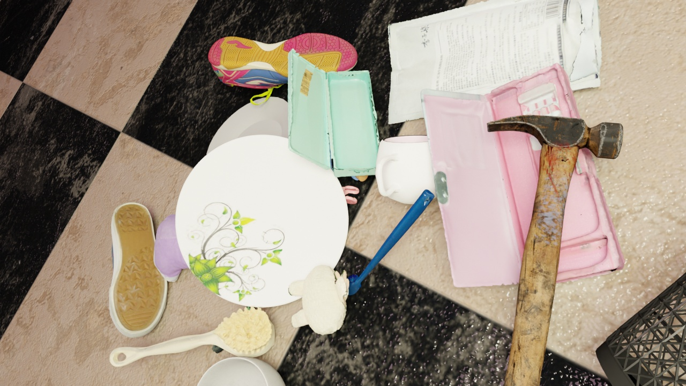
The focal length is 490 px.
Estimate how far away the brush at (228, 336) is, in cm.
67.2
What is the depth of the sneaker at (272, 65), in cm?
80.4
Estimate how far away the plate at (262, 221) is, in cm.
66.8
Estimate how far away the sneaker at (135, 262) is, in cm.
82.8
